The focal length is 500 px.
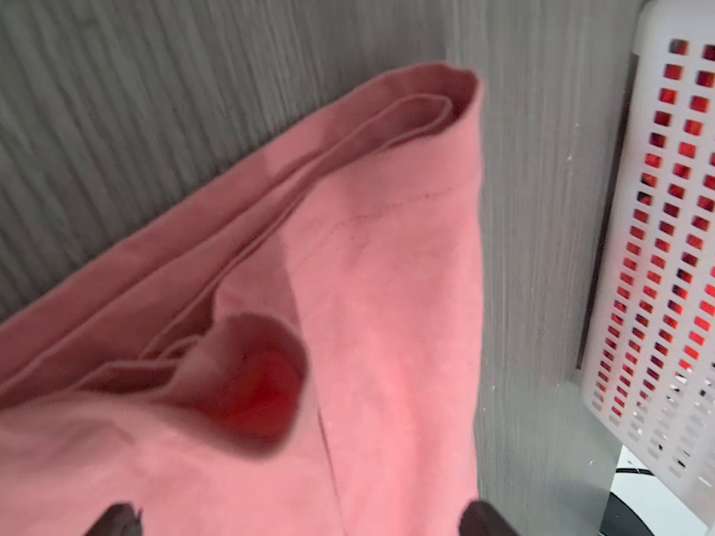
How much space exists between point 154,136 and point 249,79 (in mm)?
25

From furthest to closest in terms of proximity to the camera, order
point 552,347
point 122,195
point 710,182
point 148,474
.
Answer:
point 552,347, point 710,182, point 148,474, point 122,195

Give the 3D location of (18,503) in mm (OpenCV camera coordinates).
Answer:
(-71, 46, 95)

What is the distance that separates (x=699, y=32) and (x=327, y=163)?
0.615 ft

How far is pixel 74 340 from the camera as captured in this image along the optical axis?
96 millimetres

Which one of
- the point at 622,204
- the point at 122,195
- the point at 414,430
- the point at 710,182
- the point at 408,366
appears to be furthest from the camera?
the point at 622,204

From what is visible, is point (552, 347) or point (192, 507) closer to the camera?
point (192, 507)

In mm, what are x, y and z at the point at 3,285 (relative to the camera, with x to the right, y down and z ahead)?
(-67, 3, 85)

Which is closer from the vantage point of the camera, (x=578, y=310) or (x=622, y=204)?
(x=622, y=204)

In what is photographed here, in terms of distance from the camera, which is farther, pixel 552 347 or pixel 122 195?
pixel 552 347

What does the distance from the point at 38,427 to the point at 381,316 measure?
10.0 centimetres

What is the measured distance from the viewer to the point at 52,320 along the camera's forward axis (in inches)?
3.64

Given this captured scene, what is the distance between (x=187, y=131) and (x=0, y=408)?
64 millimetres

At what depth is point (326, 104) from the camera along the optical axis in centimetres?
12.8

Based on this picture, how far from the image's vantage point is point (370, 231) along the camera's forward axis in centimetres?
13.9

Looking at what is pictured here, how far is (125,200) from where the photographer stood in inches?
3.82

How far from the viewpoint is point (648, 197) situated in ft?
0.923

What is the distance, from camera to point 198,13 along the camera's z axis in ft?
0.310

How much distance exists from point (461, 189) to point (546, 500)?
450 millimetres

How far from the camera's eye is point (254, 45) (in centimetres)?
10.7

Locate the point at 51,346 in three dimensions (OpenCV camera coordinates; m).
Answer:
(-0.062, 0.015, 0.093)

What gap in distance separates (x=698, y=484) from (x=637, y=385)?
2.40 inches

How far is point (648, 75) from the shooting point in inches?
9.78
